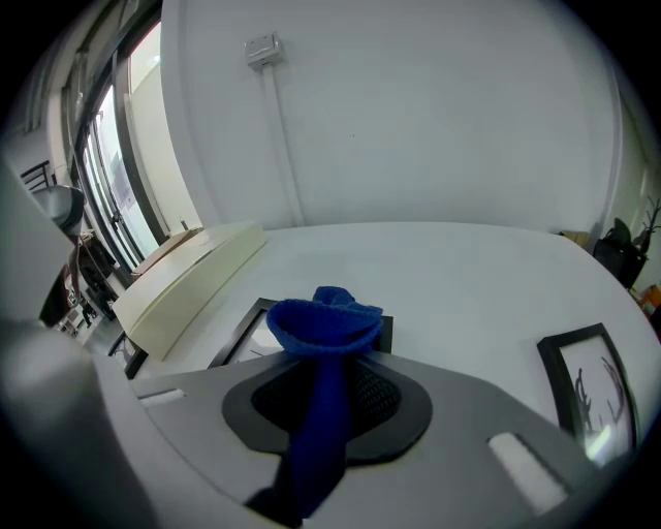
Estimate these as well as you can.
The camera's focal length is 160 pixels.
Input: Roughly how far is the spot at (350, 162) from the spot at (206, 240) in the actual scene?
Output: 38.8 cm
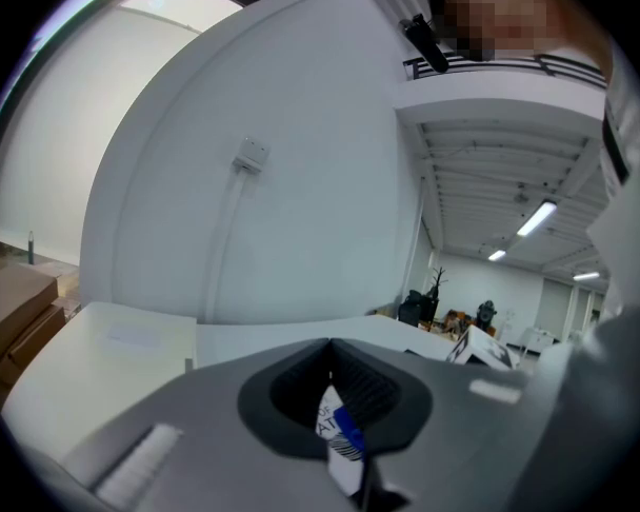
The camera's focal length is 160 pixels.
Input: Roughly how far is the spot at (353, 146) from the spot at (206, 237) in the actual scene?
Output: 78.0 cm
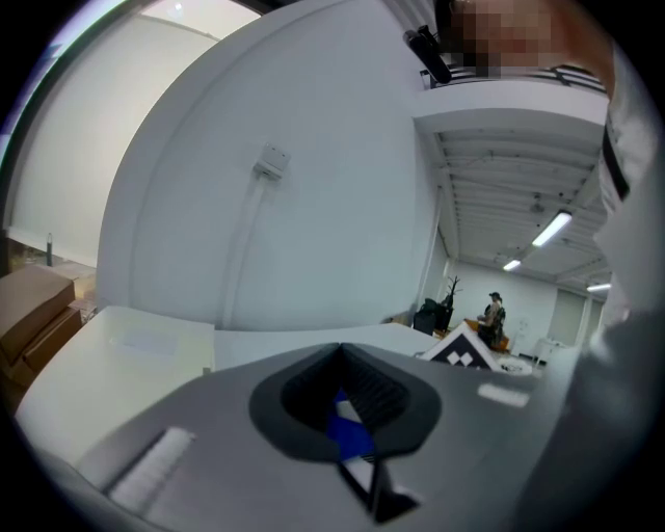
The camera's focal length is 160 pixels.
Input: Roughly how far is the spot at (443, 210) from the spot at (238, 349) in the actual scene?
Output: 313.9 cm
